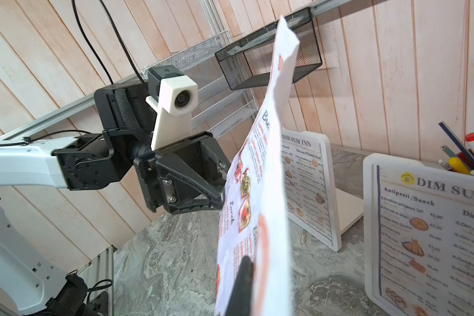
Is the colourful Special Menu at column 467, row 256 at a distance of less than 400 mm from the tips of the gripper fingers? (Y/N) Y
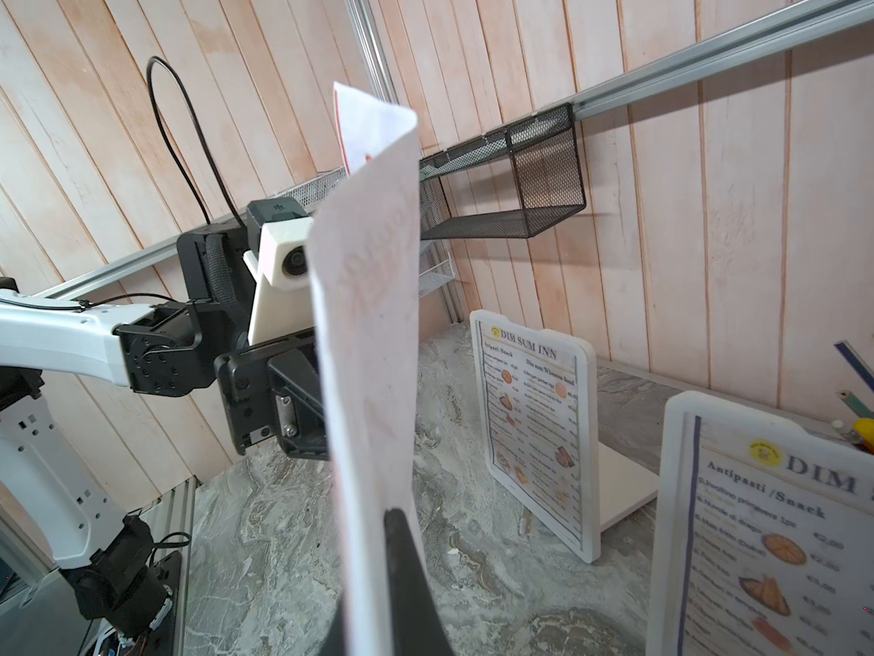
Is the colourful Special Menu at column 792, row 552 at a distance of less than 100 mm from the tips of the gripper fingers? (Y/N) N
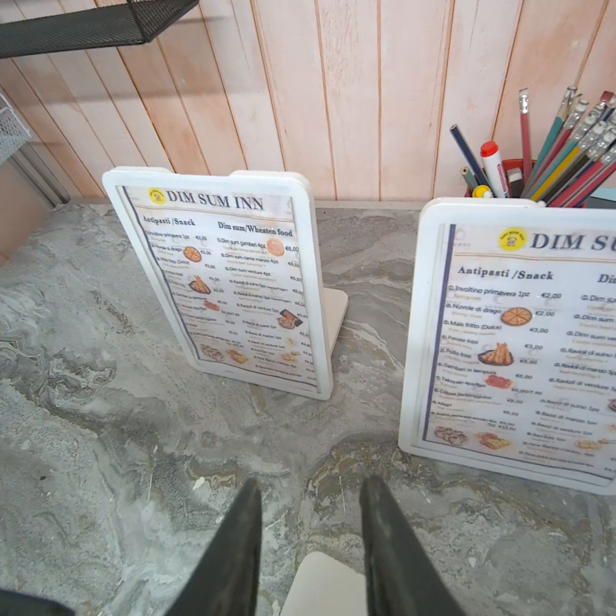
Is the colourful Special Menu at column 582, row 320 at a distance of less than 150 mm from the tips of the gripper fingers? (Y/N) N
